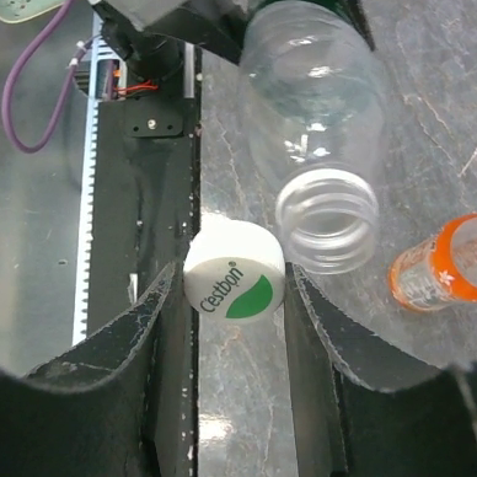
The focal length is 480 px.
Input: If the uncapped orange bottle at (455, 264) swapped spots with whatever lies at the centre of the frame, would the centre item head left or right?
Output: Right
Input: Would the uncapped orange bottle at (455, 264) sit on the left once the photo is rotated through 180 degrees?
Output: Yes
